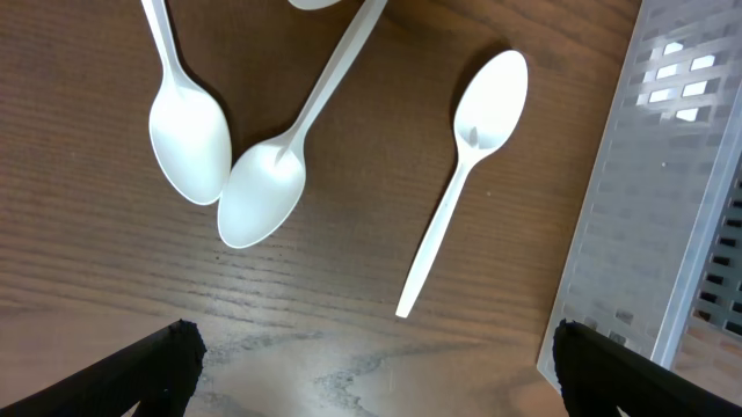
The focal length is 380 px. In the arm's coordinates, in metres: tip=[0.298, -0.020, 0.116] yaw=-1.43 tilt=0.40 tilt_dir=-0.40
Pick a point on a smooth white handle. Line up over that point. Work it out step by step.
Smooth white handle: pixel (442, 219)
Going straight down, the gripper lands at: (325, 241)
Offset right in the image ≈ 0.071 m
Offset up in the image ≈ 0.012 m
Image right, in the arm's axes = (cos(yaw), sin(yaw)) = (cos(-1.43), sin(-1.43)) = (0.140, -0.990)
Image up, in the arm's axes = (-sin(yaw), cos(yaw)) = (0.990, 0.140)
Move = offset right × image right + offset up × image up = 0.071 × (0.140, -0.990) + 0.012 × (0.990, 0.140) = (0.022, -0.069) m
New position = tip + move = (0.298, -0.020) + (0.022, -0.069) = (0.320, -0.089) m
Distance to move = √(0.022² + (-0.069)²) = 0.072 m
Lined up already (within 0.02 m)? 0.072 ≥ 0.02, so no
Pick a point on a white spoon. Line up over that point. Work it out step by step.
White spoon: pixel (493, 100)
Going straight down, the gripper lands at: (325, 241)
Offset right in the image ≈ 0.096 m
Offset up in the image ≈ 0.082 m
Image right, in the arm's axes = (cos(yaw), sin(yaw)) = (cos(-1.43), sin(-1.43)) = (0.140, -0.990)
Image up, in the arm's axes = (-sin(yaw), cos(yaw)) = (0.990, 0.140)
Move = offset right × image right + offset up × image up = 0.096 × (0.140, -0.990) + 0.082 × (0.990, 0.140) = (0.095, -0.084) m
New position = tip + move = (0.298, -0.020) + (0.095, -0.084) = (0.393, -0.104) m
Distance to move = √(0.095² + (-0.084)²) = 0.127 m
Lined up already (within 0.02 m)? 0.127 ≥ 0.02, so no
